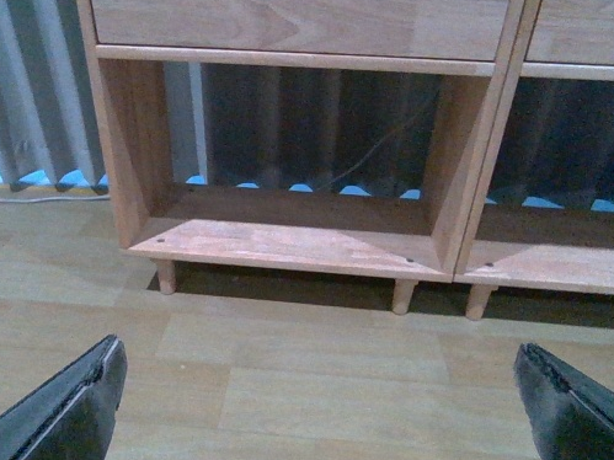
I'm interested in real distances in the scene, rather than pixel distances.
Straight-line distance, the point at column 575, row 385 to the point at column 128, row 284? 39.0 inches.
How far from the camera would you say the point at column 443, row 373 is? 32.7 inches.
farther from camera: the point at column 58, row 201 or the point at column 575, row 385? The point at column 58, row 201.
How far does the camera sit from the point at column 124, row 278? 39.3 inches.
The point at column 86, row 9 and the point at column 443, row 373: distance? 30.9 inches.
